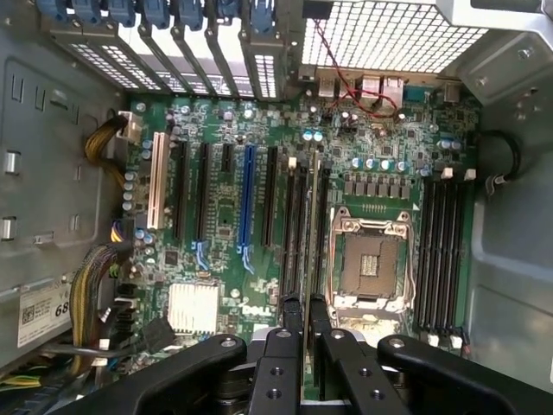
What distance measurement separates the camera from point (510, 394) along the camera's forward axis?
76 mm

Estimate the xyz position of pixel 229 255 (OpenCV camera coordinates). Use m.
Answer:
(-0.043, 0.041, 0.314)

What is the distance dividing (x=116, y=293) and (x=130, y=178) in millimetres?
106

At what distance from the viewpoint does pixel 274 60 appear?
0.222 metres

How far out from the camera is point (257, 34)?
20.0cm

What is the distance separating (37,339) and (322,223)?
23.1cm

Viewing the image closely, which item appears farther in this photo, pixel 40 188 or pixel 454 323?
pixel 454 323

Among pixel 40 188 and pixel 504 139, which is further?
pixel 504 139

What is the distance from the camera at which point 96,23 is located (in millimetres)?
200

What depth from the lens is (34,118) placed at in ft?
0.677

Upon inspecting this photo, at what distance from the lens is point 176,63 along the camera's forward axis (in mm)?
244

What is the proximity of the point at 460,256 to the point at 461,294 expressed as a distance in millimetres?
35

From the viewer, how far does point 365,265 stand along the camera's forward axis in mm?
309

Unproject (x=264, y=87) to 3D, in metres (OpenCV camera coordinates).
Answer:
(-0.009, -0.100, 0.274)

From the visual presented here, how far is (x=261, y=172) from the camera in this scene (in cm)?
31.2

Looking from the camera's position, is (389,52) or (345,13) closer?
(345,13)

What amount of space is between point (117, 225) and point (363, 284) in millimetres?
222

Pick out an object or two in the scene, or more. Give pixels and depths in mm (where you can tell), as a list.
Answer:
- socket (367, 264): 309 mm
- ram (311, 217)
